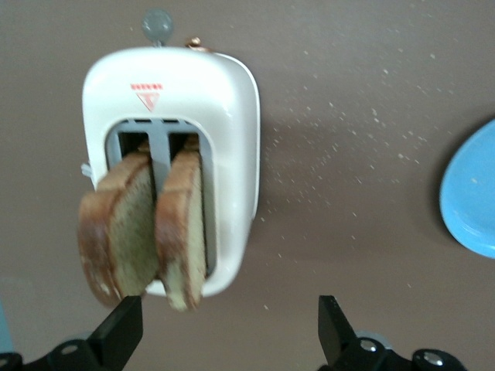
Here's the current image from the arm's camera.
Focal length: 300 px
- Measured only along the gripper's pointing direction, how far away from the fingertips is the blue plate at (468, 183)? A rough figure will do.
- Roughly 21 centimetres
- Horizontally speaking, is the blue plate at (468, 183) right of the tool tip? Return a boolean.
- True
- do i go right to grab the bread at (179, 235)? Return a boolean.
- False
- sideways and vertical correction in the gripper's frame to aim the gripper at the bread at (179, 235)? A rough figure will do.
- Left by 3 centimetres, then up by 3 centimetres
